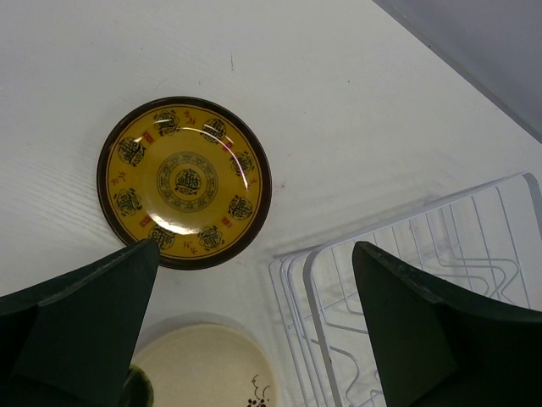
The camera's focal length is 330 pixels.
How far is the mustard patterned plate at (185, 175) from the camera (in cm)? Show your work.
True span ≈ 15.2 cm
Opposite edges: (109, 135), (261, 228)
Apparent span = √((261 − 109)² + (228 − 135)²) = 178 px
Distance from the camera = focal length × true span / apparent span = 330 × 15.2 / 178 = 28.2 cm
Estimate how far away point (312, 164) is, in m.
0.360
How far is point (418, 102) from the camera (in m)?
0.442
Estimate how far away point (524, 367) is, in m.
0.055
